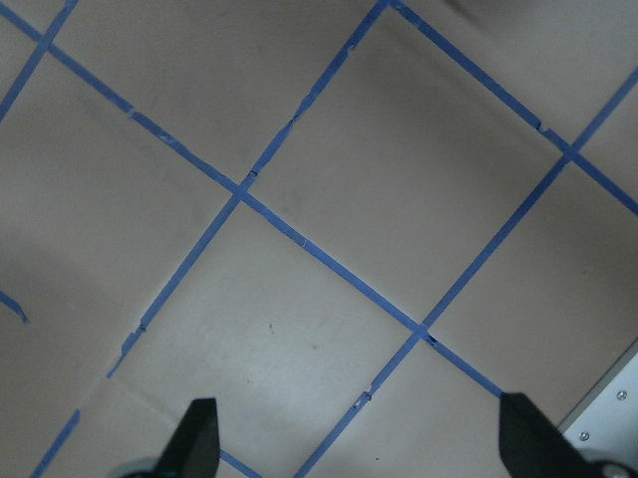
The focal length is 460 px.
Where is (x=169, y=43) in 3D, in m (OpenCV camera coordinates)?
(-0.152, -0.190, 0.451)

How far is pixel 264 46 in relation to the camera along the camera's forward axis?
1.481 feet

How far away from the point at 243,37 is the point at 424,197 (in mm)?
240

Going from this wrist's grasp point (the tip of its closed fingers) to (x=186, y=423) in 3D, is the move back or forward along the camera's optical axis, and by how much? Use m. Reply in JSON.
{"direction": "back", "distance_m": 0.033}

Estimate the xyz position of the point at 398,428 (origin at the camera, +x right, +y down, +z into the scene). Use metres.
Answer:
(0.082, 0.214, 0.512)

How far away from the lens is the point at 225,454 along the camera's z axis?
51.6cm

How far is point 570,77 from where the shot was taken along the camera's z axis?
1.494 feet

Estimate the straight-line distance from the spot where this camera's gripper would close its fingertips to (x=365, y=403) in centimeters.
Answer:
37.1

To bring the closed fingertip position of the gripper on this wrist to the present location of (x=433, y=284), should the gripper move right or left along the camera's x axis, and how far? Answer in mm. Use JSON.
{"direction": "right", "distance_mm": 104}

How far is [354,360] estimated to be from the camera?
50.0 cm

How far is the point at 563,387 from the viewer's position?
19.87 inches

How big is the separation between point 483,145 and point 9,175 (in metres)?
0.485

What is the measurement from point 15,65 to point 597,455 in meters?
0.740

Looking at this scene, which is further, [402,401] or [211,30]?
[402,401]

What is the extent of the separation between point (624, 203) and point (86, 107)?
55.7 centimetres

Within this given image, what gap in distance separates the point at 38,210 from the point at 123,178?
0.316 ft

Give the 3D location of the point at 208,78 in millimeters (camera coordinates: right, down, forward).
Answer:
(-114, -157, 456)

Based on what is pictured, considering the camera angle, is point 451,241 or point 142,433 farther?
point 142,433

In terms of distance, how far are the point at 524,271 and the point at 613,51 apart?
23.5 centimetres

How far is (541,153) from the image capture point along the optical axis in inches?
18.38

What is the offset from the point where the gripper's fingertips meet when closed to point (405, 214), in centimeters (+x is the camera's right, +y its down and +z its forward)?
(7.3, -8.2, 31.6)

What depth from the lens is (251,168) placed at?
469 mm

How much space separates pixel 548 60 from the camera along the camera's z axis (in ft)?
1.487

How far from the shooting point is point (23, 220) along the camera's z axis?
47.7 cm

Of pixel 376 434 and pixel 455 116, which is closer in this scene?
pixel 455 116
